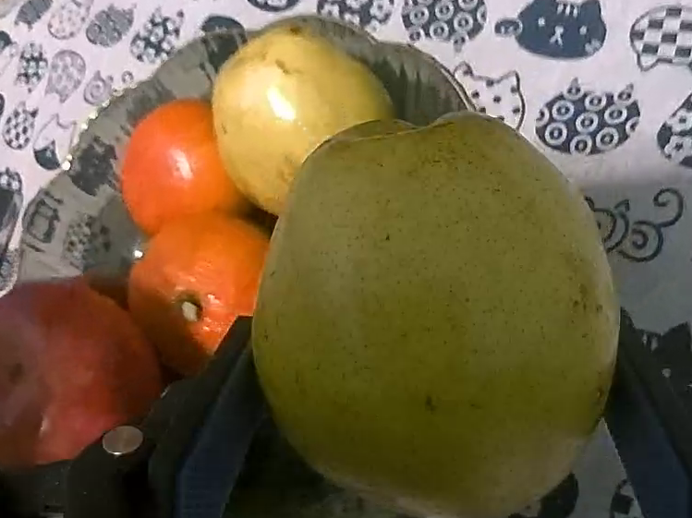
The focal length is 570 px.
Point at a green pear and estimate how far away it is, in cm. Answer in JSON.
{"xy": [434, 318], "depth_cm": 8.0}
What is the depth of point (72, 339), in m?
0.127
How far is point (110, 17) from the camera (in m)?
0.330
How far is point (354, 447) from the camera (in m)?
0.084
